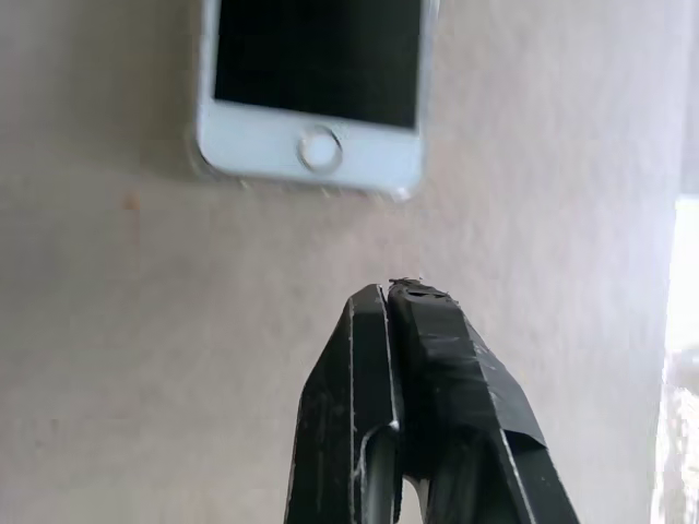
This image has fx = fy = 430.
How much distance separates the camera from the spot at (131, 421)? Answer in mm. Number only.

106

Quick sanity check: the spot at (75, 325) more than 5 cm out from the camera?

Yep.

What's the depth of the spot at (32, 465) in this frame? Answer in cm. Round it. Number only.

10

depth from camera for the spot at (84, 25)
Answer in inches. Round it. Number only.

4

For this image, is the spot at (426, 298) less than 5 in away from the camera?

Yep.

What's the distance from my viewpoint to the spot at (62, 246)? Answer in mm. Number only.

96

